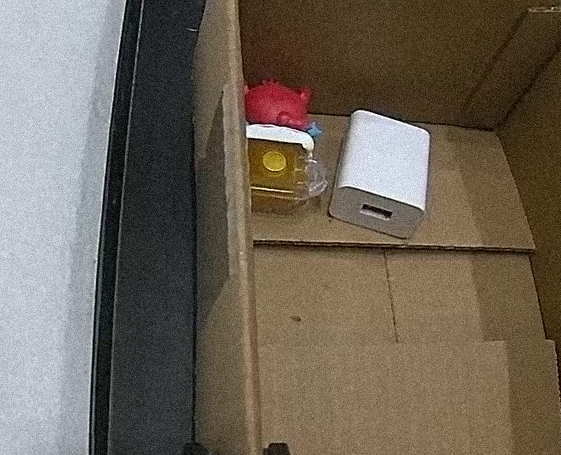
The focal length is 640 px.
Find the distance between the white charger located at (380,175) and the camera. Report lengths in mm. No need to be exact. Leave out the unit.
254
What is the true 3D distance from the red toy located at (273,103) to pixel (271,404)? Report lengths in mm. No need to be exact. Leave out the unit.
120
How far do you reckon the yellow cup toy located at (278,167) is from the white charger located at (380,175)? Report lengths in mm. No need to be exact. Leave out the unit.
42
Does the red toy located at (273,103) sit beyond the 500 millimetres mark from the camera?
no
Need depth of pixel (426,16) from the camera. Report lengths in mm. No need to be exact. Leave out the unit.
240
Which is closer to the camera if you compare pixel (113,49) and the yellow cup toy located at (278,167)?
yellow cup toy located at (278,167)
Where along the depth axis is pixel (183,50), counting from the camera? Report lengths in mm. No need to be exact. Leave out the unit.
309
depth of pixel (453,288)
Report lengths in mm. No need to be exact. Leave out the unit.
267
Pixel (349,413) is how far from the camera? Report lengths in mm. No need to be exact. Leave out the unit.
228
